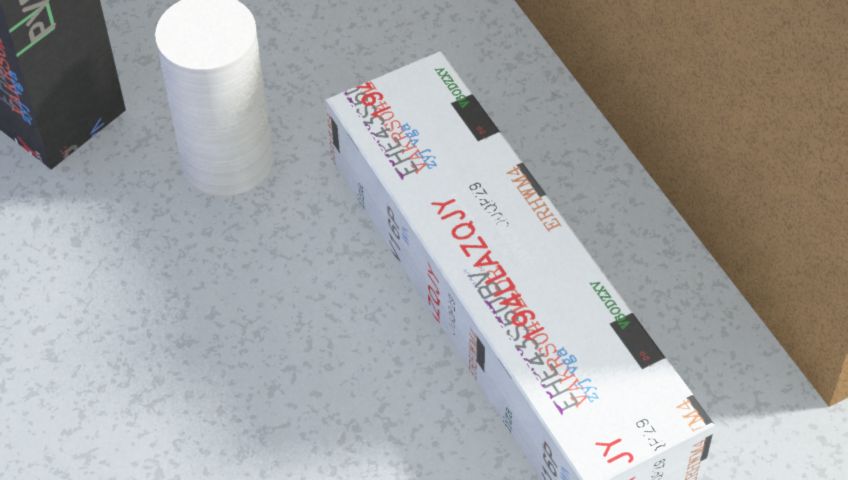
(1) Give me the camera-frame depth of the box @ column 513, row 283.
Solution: 595 millimeters
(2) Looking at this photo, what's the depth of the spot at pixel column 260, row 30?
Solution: 710 millimeters
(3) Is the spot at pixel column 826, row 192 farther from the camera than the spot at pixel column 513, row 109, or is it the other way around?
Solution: The spot at pixel column 513, row 109
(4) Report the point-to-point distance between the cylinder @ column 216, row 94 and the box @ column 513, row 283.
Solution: 121 millimeters
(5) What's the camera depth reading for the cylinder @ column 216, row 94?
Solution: 616 millimeters
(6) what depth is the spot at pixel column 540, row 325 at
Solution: 585 millimeters
